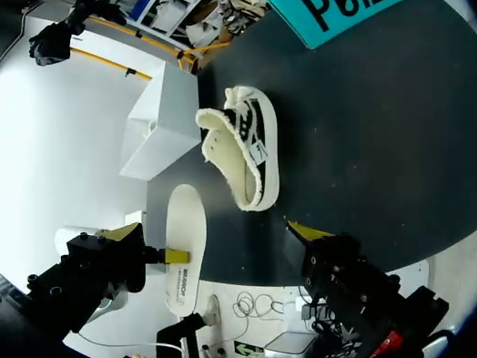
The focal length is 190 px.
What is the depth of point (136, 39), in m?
1.879
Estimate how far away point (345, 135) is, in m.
0.248
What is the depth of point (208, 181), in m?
0.482
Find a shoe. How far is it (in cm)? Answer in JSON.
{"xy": [251, 154], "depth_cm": 30.6}
